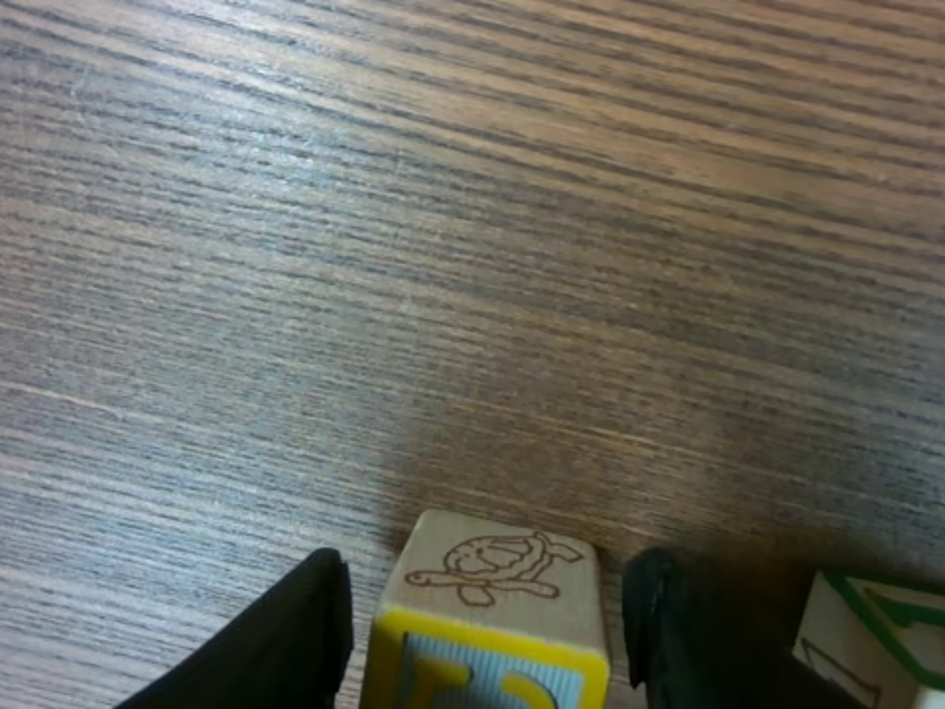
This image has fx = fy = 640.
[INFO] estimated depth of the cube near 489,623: 0.08 m
